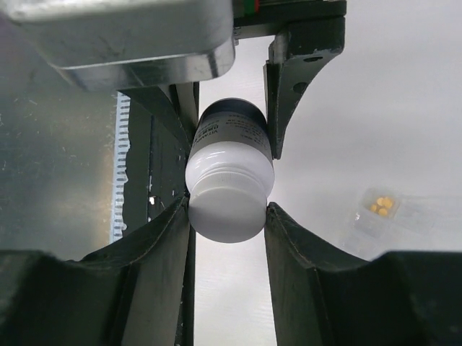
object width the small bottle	48 millimeters.
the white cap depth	132 millimeters.
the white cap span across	36 millimeters.
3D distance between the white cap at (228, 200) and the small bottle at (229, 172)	14 millimeters.
